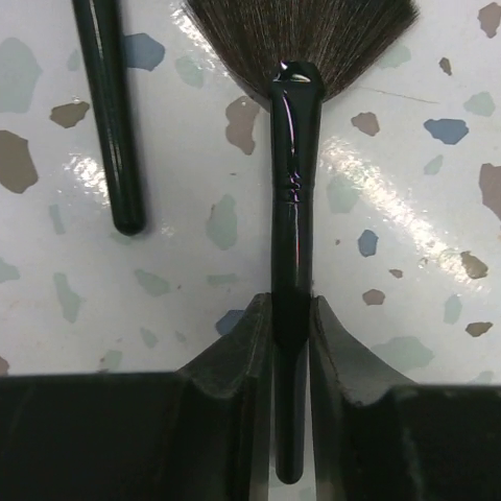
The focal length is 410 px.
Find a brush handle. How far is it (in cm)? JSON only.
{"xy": [297, 88], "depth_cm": 12.9}
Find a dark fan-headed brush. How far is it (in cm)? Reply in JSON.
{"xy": [294, 52], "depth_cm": 13.0}
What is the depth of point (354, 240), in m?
0.151
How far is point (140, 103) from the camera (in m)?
0.139
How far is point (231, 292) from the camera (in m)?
0.151
